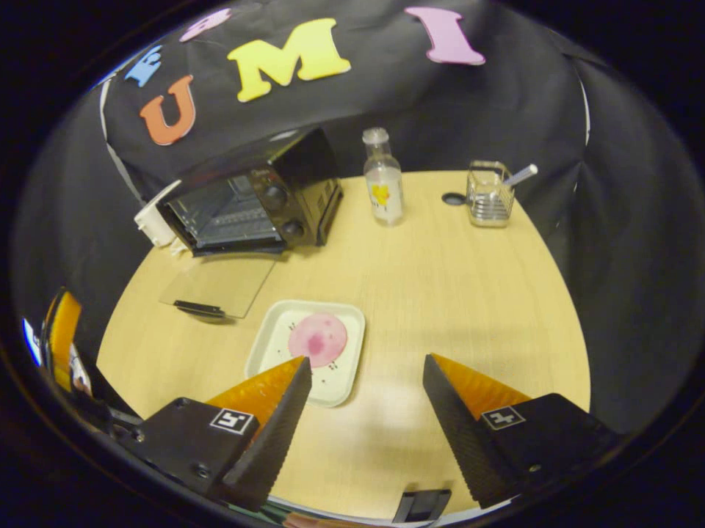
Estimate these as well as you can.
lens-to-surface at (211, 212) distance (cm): 54.5
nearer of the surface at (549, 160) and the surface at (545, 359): surface at (545, 359)
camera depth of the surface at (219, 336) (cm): 34.6
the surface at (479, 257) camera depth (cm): 34.3
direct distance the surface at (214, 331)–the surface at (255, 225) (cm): 27.3
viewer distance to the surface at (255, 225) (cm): 49.5
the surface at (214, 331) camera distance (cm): 35.5
